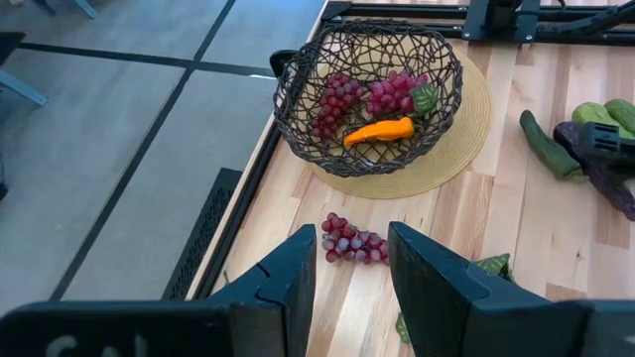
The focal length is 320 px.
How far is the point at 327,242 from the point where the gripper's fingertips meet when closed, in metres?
0.40

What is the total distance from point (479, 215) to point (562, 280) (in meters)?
0.13

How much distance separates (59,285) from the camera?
1.67 m

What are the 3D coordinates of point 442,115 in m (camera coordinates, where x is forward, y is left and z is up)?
(0.560, -0.212, 0.115)

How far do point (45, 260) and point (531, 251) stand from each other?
7.423ft

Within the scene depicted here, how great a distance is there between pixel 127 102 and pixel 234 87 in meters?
0.80

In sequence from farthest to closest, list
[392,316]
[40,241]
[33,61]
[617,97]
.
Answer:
[33,61]
[40,241]
[617,97]
[392,316]

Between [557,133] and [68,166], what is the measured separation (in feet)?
8.20

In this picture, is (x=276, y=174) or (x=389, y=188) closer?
(x=389, y=188)

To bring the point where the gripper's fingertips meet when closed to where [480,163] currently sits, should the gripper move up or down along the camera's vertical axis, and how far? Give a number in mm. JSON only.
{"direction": "up", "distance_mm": 50}

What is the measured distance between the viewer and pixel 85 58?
2499 millimetres

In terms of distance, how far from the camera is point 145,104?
2100 mm

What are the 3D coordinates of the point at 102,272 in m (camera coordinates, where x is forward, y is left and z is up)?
(1.632, 1.118, -0.465)

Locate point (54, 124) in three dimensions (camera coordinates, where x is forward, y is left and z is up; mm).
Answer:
(2243, 1881, 403)

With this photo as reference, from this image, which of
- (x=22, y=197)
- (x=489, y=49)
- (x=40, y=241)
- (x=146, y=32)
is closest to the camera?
(x=489, y=49)

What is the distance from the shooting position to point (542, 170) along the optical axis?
0.51 metres

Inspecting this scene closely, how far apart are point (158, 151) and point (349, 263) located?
1.73 meters

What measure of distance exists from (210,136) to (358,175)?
1487mm

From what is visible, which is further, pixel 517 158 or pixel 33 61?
pixel 33 61

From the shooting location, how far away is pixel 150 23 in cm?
249.3

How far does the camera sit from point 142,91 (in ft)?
7.09

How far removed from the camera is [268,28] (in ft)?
6.98

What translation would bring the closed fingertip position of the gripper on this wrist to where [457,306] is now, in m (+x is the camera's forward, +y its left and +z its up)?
(-0.047, -0.017, -0.005)

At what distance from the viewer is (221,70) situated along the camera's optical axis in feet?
6.74

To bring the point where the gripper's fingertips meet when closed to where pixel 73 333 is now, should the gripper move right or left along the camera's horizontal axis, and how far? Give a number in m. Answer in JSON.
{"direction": "left", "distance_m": 0.038}

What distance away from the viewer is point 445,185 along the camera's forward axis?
534 millimetres

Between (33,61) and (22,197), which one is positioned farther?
(33,61)
